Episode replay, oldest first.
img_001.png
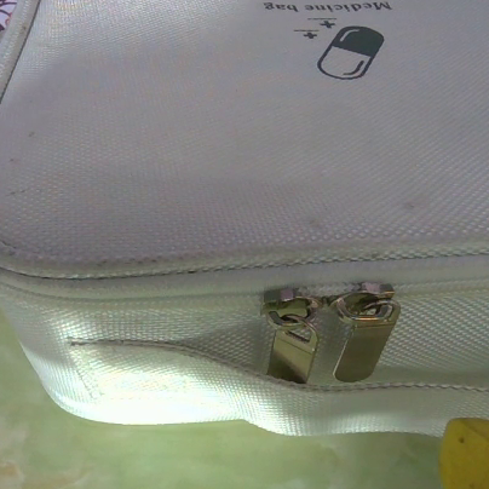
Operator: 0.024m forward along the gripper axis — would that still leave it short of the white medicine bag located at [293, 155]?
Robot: yes
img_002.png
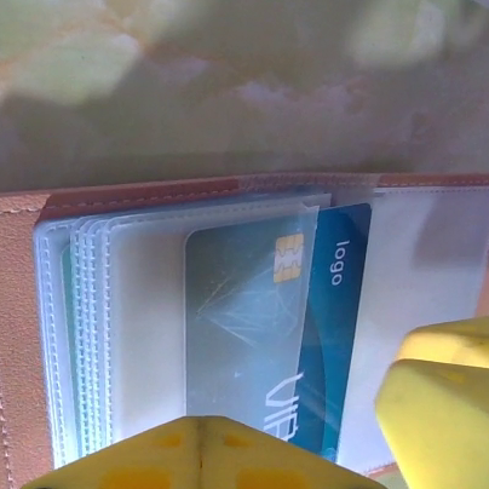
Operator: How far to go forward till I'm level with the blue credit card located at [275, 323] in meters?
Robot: 0.022
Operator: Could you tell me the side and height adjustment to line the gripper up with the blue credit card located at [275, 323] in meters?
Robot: right: 0.017 / up: 0.006
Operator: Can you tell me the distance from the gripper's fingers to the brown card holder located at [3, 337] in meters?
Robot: 0.041
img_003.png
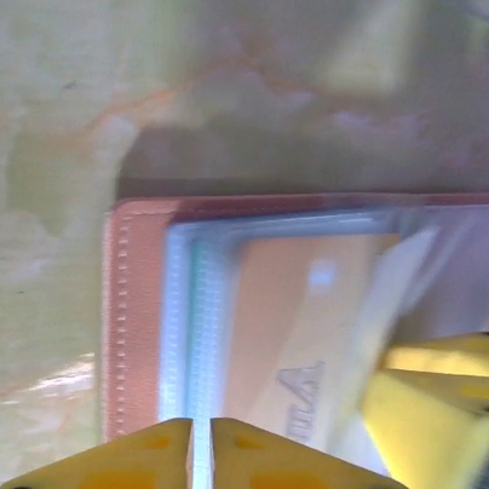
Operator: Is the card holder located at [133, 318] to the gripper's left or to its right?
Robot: left
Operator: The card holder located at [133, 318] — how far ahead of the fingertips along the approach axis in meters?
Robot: 0.023
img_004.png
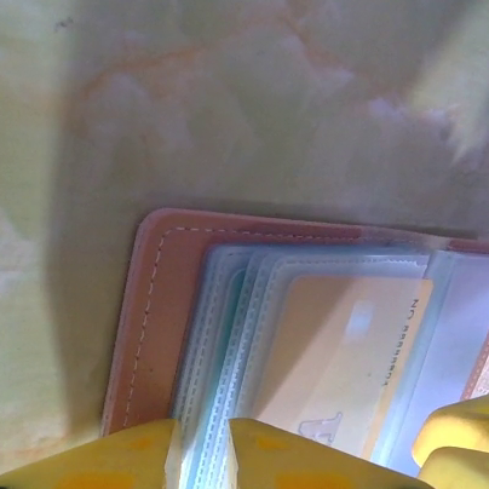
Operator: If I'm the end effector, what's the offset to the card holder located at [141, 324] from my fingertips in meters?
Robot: left: 0.011 / up: 0.022 / back: 0.001
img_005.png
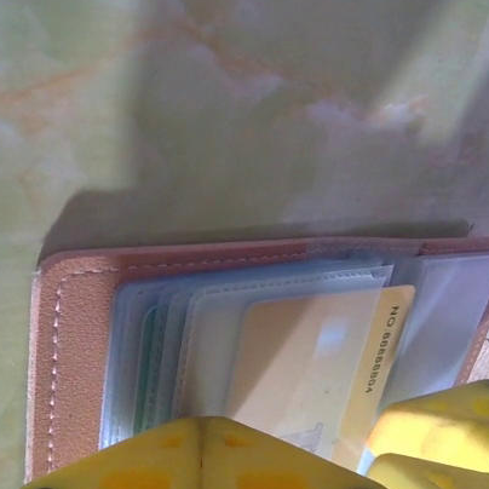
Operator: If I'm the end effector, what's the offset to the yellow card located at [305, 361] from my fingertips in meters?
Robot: right: 0.023 / up: 0.001 / forward: 0.015
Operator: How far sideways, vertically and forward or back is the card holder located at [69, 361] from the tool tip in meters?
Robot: left: 0.023 / up: 0.018 / back: 0.006
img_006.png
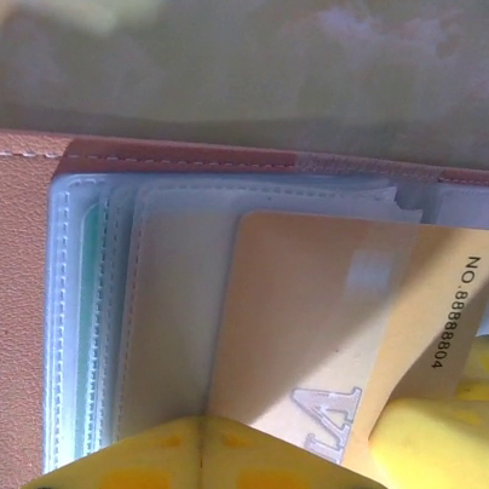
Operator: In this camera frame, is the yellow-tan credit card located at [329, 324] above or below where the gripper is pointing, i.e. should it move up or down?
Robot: up
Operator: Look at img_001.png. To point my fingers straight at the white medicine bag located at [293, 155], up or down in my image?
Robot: up
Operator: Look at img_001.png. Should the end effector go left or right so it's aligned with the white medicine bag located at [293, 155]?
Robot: right
